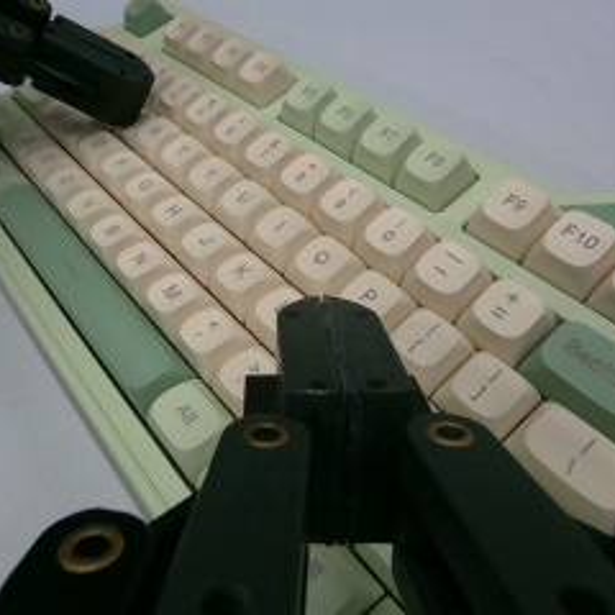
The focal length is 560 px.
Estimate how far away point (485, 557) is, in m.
0.048
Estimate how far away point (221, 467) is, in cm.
6.4
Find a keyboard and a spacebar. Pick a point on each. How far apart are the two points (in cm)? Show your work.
Keyboard: at (595, 329), depth ≈ 13.2 cm
Spacebar: at (139, 360), depth ≈ 15.2 cm
Offset in the image plane ≈ 11.4 cm
Depth offset = 15.2 − 13.2 = 2.0 cm
Distance = √(offset in the image plane² + depth offset²) = √(11.4² + 2.0²) = 11.6 cm
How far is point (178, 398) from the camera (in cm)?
14.2
